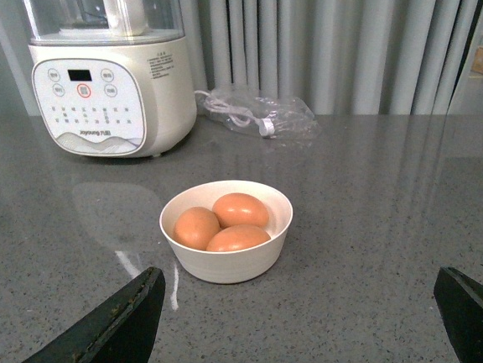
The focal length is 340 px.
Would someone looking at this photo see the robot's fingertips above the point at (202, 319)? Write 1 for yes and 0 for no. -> 1
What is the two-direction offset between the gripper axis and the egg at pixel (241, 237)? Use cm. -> left by 2.9 and down by 9.3
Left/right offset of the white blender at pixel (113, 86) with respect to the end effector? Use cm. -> left by 20.7
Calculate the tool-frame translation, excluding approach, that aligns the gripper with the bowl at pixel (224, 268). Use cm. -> left by 4.2 and down by 11.0
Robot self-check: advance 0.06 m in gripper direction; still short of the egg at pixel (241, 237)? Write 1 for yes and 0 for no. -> 1
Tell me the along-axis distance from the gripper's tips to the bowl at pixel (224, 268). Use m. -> 0.128
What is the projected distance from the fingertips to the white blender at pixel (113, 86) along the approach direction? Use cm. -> 37.0
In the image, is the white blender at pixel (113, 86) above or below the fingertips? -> above
